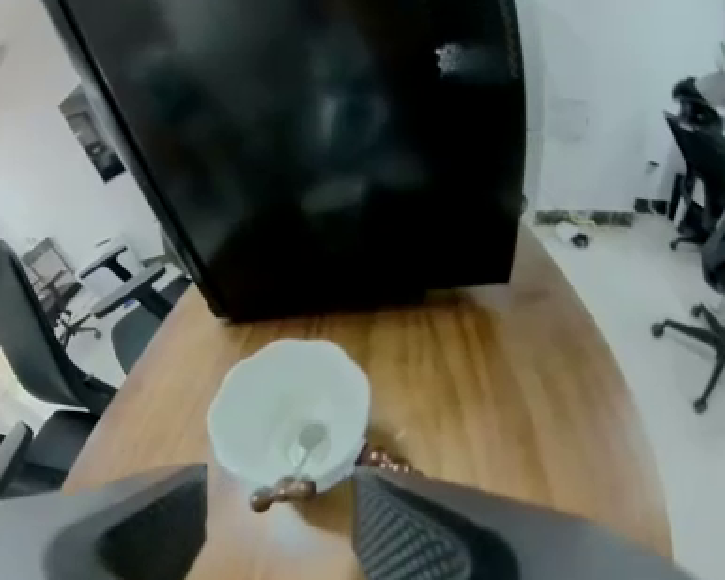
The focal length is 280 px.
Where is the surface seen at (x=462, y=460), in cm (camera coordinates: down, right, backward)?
(12.5, 8.3, -19.6)

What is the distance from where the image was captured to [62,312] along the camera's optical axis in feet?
4.98

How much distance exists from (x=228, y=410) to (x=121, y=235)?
3053 mm

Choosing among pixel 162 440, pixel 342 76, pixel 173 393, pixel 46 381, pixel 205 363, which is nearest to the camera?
pixel 342 76

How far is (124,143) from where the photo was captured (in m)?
0.20

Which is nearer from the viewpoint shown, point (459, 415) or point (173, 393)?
point (459, 415)

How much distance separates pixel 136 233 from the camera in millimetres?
2126

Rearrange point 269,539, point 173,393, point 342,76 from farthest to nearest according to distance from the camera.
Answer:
1. point 173,393
2. point 342,76
3. point 269,539

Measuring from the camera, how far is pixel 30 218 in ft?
6.16

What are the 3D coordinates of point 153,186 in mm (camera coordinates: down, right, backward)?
(-117, -206, -234)

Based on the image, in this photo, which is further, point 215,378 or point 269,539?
point 215,378

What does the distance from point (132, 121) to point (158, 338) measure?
31.2 cm

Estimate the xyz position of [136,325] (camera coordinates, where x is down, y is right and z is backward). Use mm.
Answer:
(124, -917, -905)

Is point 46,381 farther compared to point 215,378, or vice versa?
point 46,381

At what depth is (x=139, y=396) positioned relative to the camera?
0.27 metres

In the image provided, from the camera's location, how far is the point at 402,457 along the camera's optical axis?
0.667 ft

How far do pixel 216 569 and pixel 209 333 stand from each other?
11.52 inches

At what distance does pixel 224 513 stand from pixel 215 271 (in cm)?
25.9

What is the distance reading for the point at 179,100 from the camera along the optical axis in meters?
0.19

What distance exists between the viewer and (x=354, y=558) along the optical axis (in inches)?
5.66

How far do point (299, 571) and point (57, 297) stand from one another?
2658 millimetres

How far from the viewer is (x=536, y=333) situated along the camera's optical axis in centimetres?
28.6

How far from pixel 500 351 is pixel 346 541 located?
216 millimetres
